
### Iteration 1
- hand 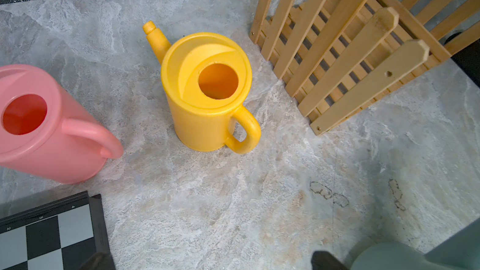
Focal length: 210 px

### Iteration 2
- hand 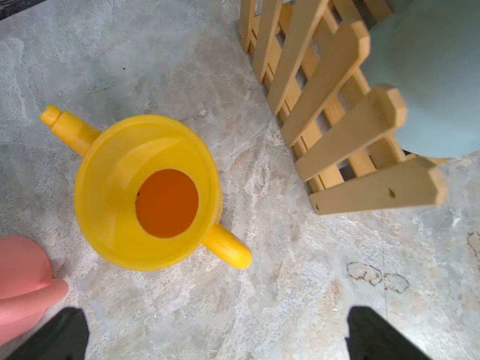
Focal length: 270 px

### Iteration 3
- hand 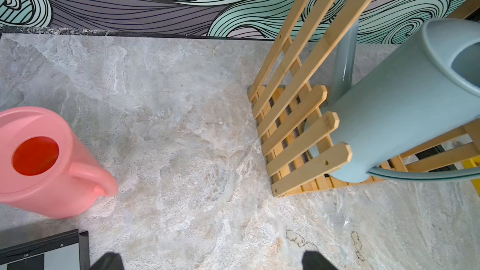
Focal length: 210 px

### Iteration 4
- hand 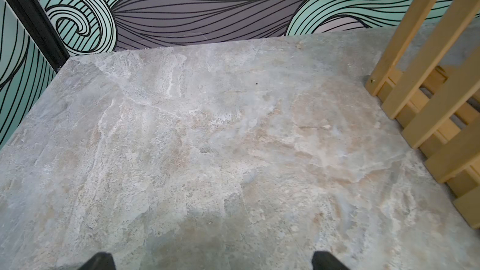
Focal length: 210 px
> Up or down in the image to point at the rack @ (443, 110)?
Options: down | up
up
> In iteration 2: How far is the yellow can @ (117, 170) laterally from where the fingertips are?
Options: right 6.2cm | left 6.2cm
left 6.2cm
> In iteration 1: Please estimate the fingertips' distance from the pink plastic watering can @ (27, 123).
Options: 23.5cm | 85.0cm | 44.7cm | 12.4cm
23.5cm
